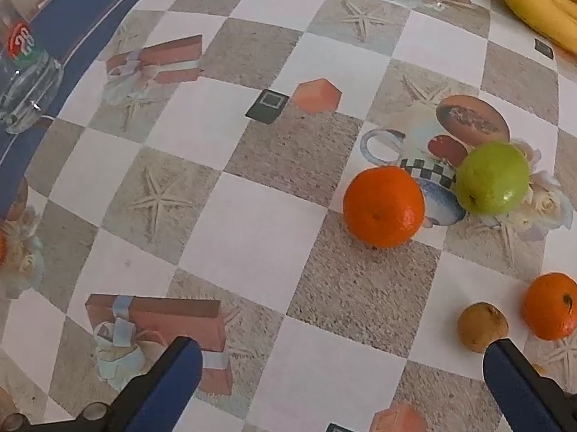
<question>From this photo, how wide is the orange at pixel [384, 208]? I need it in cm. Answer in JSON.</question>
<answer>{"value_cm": 3.9}</answer>
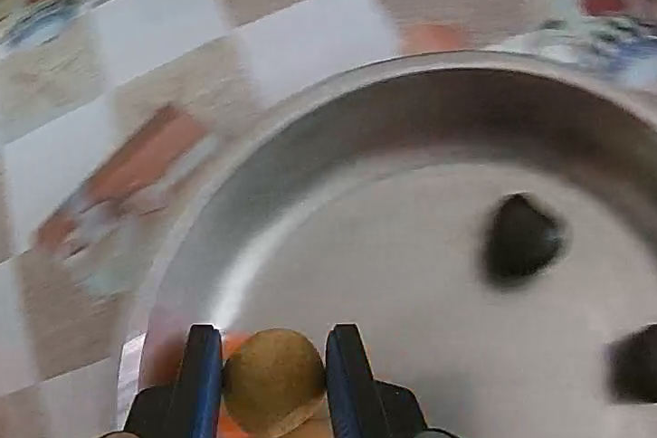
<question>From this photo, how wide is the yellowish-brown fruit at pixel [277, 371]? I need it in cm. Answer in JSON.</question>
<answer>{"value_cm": 2.6}</answer>
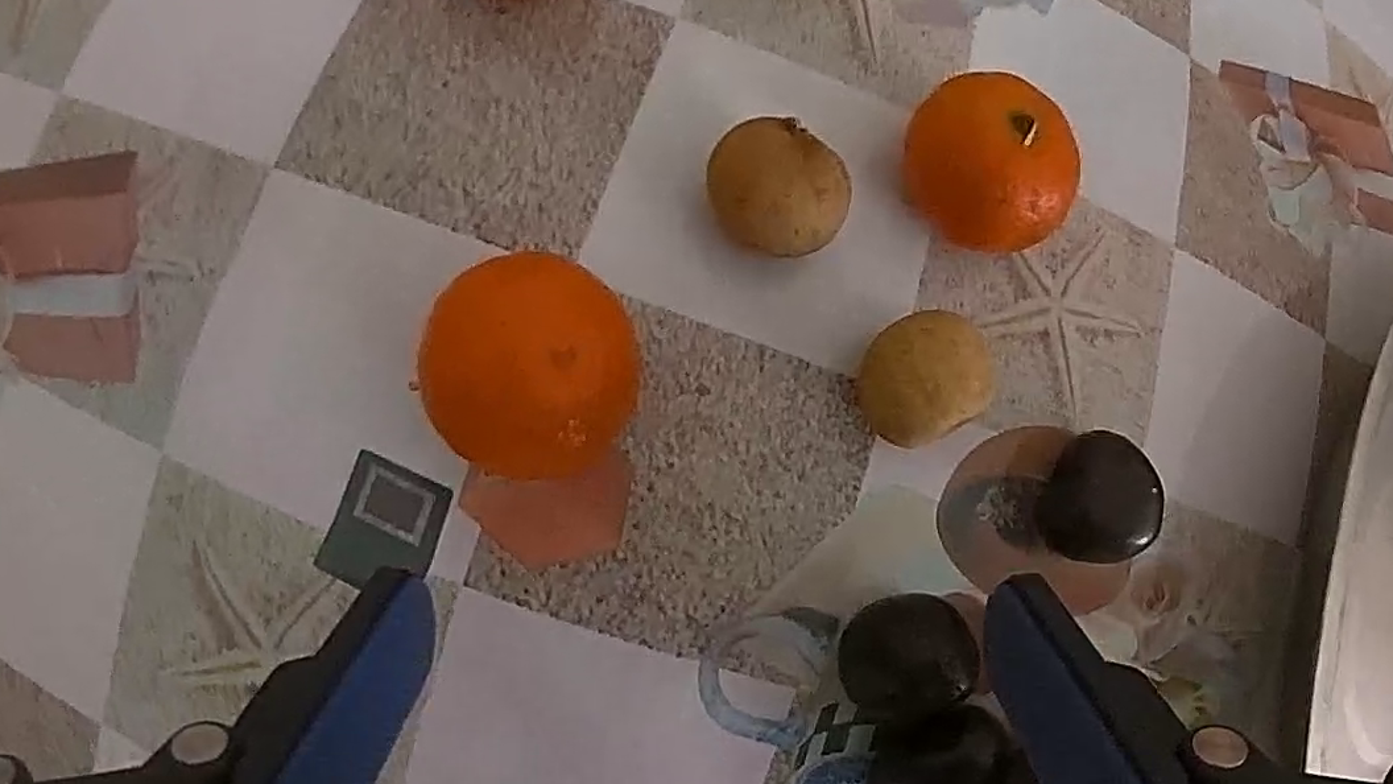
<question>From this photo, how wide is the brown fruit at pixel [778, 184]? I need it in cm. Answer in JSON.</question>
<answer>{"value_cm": 2.7}</answer>
